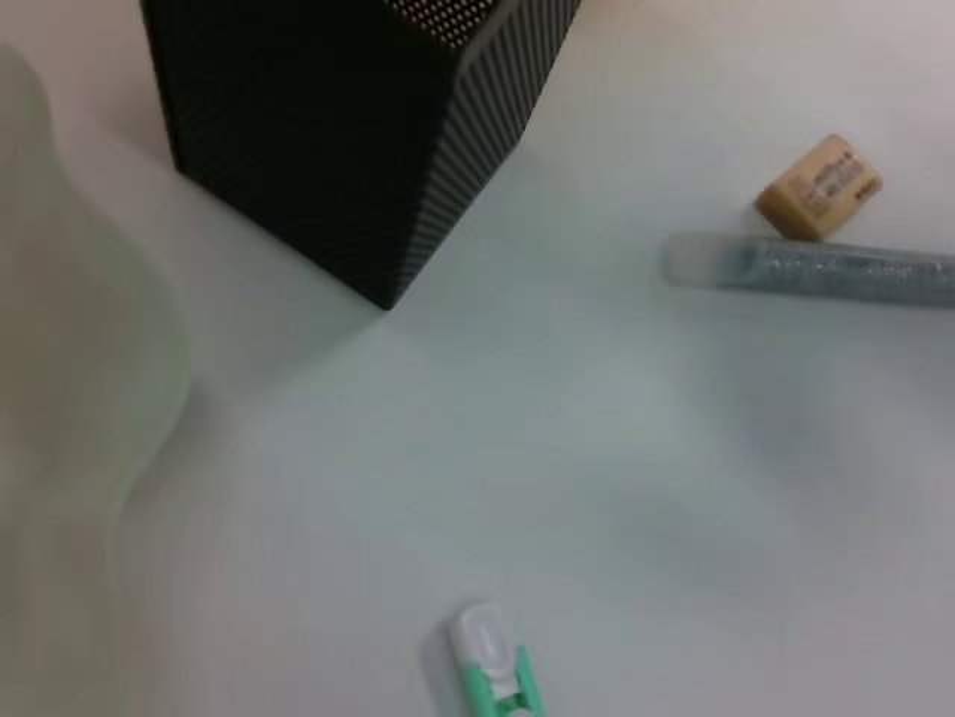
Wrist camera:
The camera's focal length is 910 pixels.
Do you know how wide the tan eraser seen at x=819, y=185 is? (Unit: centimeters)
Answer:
2.3 cm
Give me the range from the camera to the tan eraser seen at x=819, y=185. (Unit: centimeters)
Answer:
27.9 cm
